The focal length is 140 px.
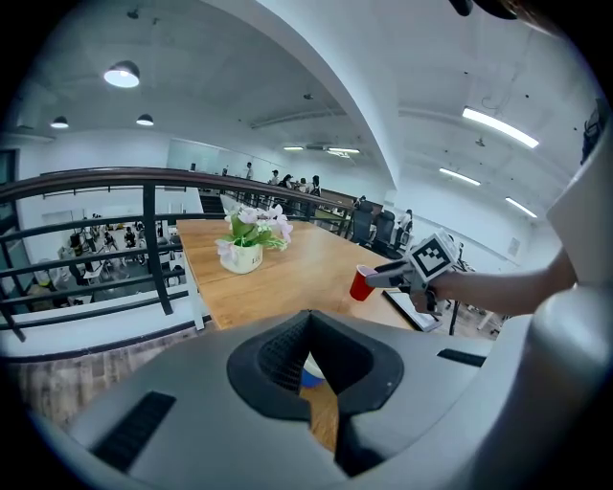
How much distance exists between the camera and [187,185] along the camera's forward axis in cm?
58.5

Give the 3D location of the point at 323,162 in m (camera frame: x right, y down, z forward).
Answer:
(0.687, -3.390, 5.691)

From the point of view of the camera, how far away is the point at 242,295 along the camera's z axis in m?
0.306

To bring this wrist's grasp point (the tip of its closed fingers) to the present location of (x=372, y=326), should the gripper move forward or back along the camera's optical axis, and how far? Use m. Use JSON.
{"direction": "back", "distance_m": 0.037}

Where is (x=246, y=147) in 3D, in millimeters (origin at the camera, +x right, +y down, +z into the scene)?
(-2468, -3848, 5069)

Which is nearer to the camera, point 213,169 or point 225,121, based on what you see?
point 225,121

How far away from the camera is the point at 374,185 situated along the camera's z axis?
498.1 centimetres

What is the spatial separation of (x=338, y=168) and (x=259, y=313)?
622.7 centimetres

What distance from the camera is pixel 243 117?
13.221 ft

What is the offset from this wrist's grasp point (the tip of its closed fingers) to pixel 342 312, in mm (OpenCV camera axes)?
(83, 129, 235)

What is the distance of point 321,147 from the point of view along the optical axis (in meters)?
5.073

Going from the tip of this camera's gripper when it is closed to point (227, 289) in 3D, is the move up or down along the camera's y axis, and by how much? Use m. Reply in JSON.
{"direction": "down", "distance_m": 0.058}

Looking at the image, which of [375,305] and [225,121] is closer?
[375,305]

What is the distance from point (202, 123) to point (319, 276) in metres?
6.129

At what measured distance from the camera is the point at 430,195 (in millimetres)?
4065

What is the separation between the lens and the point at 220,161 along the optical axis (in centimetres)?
476.2

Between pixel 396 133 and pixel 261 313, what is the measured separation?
4.149 m

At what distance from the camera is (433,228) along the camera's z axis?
415.6cm

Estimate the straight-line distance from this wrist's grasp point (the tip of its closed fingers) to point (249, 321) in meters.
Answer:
0.209

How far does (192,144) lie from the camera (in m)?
3.691

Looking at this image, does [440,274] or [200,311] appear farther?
[200,311]

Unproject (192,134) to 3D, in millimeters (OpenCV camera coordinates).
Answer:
(-3813, -3599, 3414)

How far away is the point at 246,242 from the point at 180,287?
1000 mm

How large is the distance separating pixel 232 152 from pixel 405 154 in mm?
6463

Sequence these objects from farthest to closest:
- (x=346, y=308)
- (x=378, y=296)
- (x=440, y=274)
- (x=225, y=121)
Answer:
(x=225, y=121), (x=378, y=296), (x=346, y=308), (x=440, y=274)

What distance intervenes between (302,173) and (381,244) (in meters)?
4.913

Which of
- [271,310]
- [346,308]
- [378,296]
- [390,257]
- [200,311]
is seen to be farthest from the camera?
[390,257]
